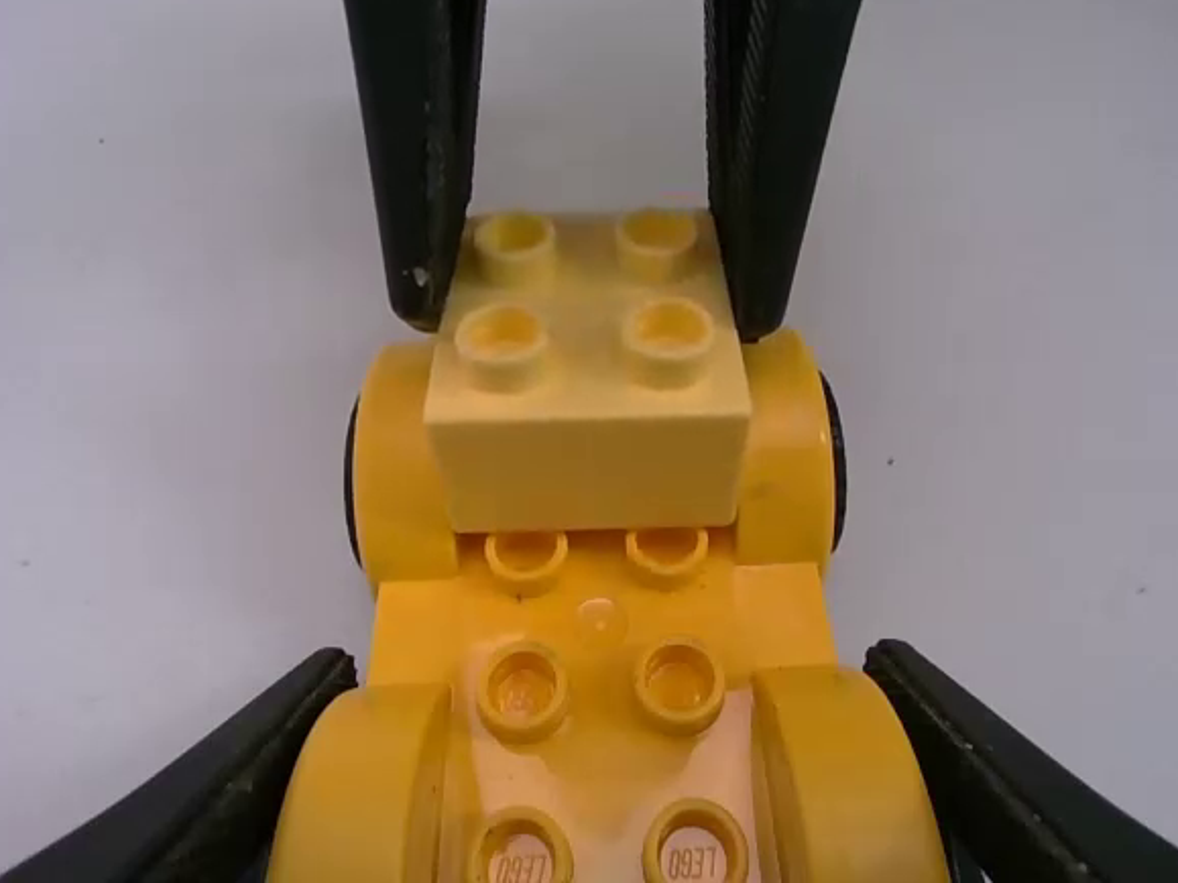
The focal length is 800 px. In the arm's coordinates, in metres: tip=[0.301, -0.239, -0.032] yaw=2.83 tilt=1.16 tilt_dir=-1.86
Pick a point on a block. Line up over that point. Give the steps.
Block: at (586, 405)
Where the gripper would land: (615, 690)
Gap right in the image: about 0.000 m
Gap up in the image: about 0.017 m
Image right, in the arm's axes = (cos(yaw), sin(yaw)) = (cos(2.83), sin(2.83)) = (-0.952, 0.307)
Image up, in the arm's axes = (-sin(yaw), cos(yaw)) = (-0.307, -0.952)
Move = gap right * image right + gap up * image up = 0.000 * (-0.952, 0.307) + 0.017 * (-0.307, -0.952) = (-0.005, -0.016) m
New position = tip + move = (0.301, -0.239) + (-0.005, -0.016) = (0.296, -0.255) m
Length of the move = sqrt((-0.005)^2 + (-0.016)^2) = 0.017 m
Already lined up (within 0.02 m)? 0.017 < 0.02, so yes
